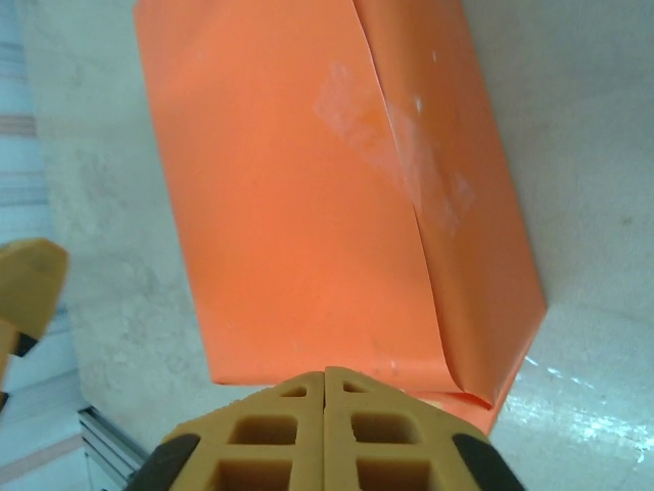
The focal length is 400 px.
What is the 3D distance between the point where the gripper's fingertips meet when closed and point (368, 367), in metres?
0.042

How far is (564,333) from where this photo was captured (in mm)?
162

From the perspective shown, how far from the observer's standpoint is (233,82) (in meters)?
0.160

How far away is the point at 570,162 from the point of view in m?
0.152

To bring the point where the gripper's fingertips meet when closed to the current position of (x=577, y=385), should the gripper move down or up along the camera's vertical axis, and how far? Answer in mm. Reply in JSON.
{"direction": "down", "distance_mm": 24}

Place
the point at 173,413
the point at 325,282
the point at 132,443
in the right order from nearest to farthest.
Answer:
the point at 325,282 < the point at 173,413 < the point at 132,443

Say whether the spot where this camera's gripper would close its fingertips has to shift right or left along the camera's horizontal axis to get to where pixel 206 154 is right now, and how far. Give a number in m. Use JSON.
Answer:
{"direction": "left", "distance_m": 0.053}

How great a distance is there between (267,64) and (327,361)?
10.9 centimetres

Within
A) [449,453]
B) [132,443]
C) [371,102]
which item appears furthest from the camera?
[132,443]

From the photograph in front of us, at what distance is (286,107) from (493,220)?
0.267 feet

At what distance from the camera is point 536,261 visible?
0.540 feet

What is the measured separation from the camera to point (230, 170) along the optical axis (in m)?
0.169

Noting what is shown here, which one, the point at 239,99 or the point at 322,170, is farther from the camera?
the point at 239,99

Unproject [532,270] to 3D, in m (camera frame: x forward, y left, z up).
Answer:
(0.161, -0.084, -0.011)

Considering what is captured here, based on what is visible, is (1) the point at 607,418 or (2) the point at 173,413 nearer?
(1) the point at 607,418

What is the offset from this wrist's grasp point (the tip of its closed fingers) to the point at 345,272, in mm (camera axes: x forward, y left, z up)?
(41, -6, 24)

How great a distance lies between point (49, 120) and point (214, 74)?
0.518 m

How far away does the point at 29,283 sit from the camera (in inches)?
8.57

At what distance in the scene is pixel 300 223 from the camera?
0.476 ft

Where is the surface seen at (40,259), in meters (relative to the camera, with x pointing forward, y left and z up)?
(0.216, 0.154, -0.009)

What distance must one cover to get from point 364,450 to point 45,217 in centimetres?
73.1

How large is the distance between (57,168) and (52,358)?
1.025 ft

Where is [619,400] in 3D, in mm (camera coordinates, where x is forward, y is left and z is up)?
(153, -113, -60)

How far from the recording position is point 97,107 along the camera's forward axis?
1.431 feet

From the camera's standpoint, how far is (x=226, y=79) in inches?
6.40

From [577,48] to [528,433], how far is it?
159 millimetres

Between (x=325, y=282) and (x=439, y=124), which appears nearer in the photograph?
(x=439, y=124)
